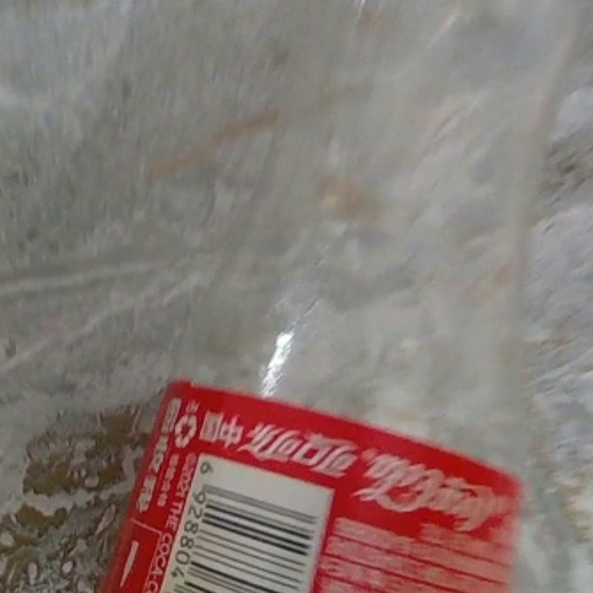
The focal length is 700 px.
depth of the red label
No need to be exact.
0.09 m
